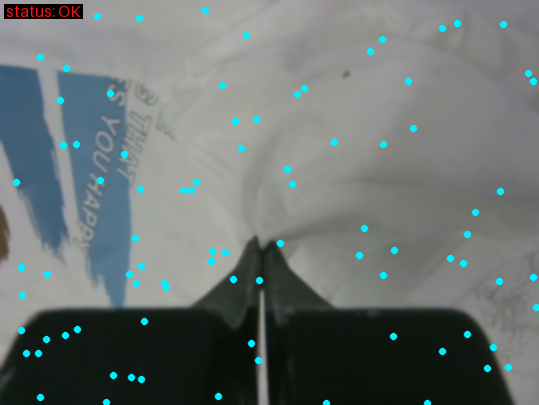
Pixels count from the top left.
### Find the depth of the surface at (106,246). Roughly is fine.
Approx. 207 mm

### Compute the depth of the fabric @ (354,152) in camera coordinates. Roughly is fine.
Approx. 153 mm

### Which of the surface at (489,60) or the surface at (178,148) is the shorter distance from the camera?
The surface at (489,60)

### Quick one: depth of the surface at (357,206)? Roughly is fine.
Approx. 160 mm

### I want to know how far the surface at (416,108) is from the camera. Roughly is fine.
Approx. 143 mm

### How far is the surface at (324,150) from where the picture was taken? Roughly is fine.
Approx. 157 mm

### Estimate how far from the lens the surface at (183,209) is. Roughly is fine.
Approx. 186 mm

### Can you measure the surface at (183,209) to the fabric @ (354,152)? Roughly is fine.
Approx. 97 mm

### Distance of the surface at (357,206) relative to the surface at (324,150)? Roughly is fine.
Approx. 32 mm

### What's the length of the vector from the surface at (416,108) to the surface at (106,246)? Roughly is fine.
Approx. 192 mm

